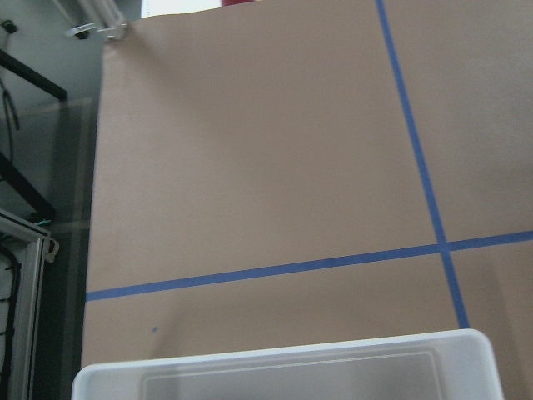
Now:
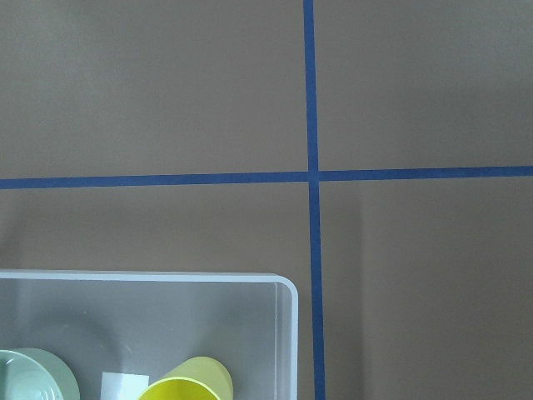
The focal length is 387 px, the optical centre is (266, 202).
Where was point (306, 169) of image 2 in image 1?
[435, 242]
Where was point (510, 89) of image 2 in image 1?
out of view
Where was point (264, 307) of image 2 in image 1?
[426, 380]
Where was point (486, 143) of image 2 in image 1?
out of view
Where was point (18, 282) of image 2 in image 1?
[181, 378]
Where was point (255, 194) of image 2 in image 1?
[393, 269]
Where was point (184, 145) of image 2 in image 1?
[320, 233]
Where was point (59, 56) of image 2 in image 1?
[203, 173]
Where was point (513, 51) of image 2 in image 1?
out of view
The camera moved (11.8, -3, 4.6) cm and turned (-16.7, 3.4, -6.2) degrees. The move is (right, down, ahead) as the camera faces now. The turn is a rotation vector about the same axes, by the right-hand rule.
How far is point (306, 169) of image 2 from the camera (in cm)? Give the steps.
Match in image 1: (435, 242)
Lens distortion: small
Corrected for the turn = (435, 242) rotated by (16.7, -3.4, 6.2) degrees = (410, 145)
Shift in x = 410 - 306 = 104 px
Pixels from centre = 410 - 266 = 144 px
Depth = (focal length * move right - pixels from centre * move ahead) / shift = (387 * 11.8 - 144 * 4.6) / 104 = (4566.6 - 662.4) / 104 = 3904.2 / 104 = 37.5 cm
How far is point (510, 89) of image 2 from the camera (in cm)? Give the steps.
Match in image 1: out of view, so can't triangulate
Depth: about 37.1 cm
